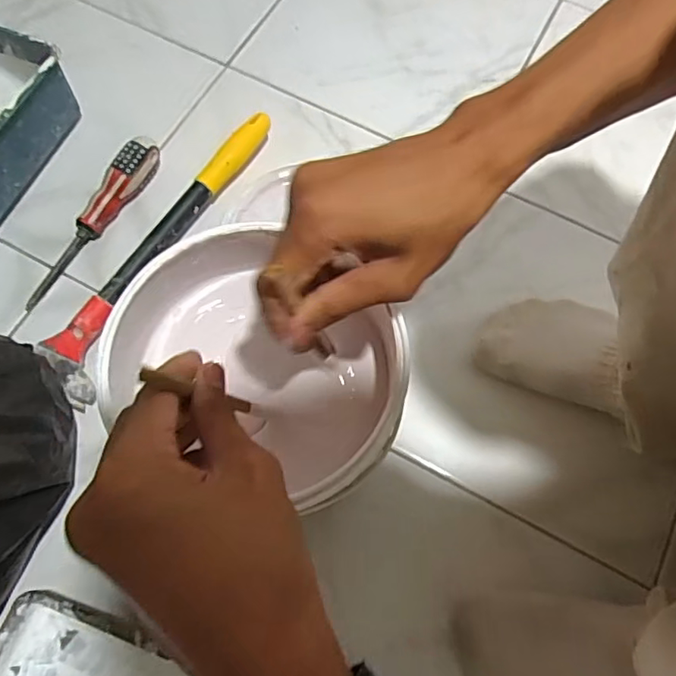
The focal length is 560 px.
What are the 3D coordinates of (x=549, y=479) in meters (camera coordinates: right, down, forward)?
(0.189, 0.126, 0.498)

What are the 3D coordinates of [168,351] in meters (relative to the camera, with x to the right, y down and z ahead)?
(-0.119, 0.010, 0.392)

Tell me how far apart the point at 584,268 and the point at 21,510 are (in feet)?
1.807

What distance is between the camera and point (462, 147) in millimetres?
262

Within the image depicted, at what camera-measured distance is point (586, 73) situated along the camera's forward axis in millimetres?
265

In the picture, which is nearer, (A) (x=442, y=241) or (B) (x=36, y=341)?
(A) (x=442, y=241)

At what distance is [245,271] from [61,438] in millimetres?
200

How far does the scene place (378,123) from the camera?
2.070ft

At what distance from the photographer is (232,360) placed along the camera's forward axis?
1.267 feet

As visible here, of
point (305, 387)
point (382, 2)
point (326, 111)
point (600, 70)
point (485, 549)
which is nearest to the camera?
point (600, 70)

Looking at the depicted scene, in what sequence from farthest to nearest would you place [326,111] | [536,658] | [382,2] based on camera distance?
[382,2]
[326,111]
[536,658]

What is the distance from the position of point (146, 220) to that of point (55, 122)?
0.445 ft

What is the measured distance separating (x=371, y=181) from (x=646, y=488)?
411mm

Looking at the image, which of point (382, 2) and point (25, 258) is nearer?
point (25, 258)

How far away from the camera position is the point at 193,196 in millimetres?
545

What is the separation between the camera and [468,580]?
458mm

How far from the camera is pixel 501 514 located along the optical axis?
482mm

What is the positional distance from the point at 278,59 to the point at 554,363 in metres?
0.464

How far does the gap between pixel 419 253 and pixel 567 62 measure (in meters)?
0.118

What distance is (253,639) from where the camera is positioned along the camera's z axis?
7.28 inches

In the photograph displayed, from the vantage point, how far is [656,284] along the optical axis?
1.052ft

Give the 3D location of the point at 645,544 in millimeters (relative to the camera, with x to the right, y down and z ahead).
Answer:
(262, 176, 476)

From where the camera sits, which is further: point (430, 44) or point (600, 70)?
point (430, 44)
